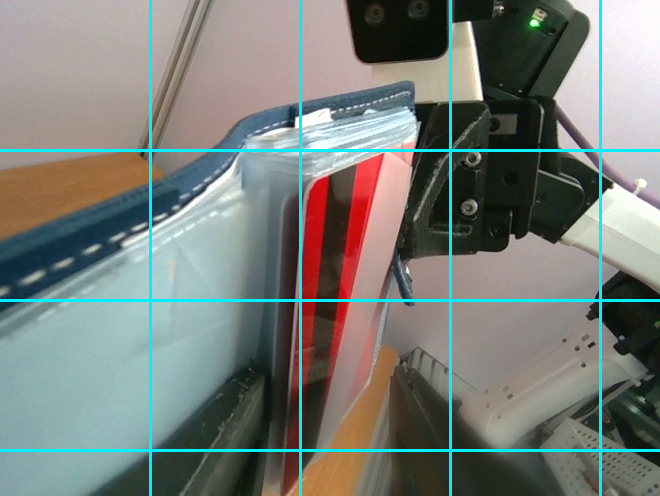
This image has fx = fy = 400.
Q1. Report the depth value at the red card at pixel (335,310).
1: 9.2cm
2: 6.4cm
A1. 1

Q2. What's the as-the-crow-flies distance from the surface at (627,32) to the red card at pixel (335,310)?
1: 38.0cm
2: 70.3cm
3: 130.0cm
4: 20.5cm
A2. 2

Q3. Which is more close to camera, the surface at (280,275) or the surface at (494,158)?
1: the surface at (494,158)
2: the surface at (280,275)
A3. 2

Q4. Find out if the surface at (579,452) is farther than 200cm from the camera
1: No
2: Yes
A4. 1

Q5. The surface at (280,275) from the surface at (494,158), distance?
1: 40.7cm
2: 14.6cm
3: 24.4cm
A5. 2

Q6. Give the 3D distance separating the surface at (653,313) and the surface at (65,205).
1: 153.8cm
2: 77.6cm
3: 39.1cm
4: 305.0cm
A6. 2

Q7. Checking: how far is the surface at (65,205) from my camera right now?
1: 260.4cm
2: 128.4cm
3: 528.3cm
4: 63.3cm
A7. 4

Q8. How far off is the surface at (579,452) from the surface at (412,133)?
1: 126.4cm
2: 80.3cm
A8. 2

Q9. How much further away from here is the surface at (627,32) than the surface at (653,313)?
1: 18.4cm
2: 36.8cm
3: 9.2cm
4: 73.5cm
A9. 1

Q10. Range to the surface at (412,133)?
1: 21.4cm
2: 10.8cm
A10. 2

